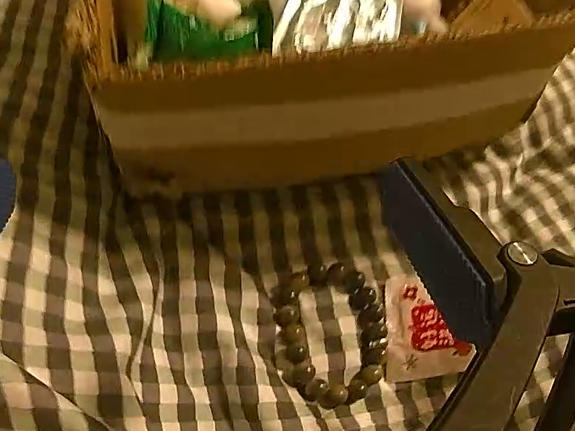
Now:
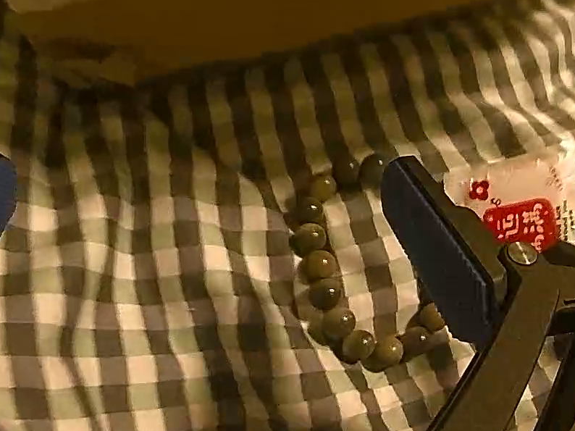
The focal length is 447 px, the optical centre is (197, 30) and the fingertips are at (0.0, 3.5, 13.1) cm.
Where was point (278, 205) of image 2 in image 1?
[266, 291]
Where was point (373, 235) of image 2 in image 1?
[331, 317]
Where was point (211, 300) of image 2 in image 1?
[219, 350]
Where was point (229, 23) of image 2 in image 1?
[254, 170]
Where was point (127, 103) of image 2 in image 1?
[162, 207]
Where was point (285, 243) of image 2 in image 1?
[270, 317]
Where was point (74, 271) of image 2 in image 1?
[136, 321]
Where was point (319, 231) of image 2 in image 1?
[294, 311]
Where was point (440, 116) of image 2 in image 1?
[389, 238]
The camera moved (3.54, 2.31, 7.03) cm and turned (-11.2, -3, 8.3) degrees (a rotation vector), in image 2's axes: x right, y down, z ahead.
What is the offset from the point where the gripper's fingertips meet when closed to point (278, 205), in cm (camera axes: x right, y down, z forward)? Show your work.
Same point in image 1: (266, 291)
Lens distortion: too large to triangulate
Estimated depth ≈ 16.5 cm
Right of the camera ≈ 3.2 cm
Down from the camera ≈ 6.9 cm
From the fingertips = (right, down, depth) − fingertips = (3.2, 6.9, 16.5) − (0.0, 3.5, 13.1) = (3.2, 3.4, 3.4) cm
Would closing now pinch that exact spot? no
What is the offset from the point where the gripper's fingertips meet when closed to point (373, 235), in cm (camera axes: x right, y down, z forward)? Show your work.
Same point in image 1: (331, 317)
Lens distortion: too large to triangulate
Estimated depth ≈ 14.6 cm
Right of the camera ≈ 6.6 cm
Down from the camera ≈ 7.7 cm
From the fingertips = (right, down, depth) − fingertips = (6.6, 7.7, 14.6) − (0.0, 3.5, 13.1) = (6.6, 4.2, 1.5) cm
Would closing now pinch that exact spot? no
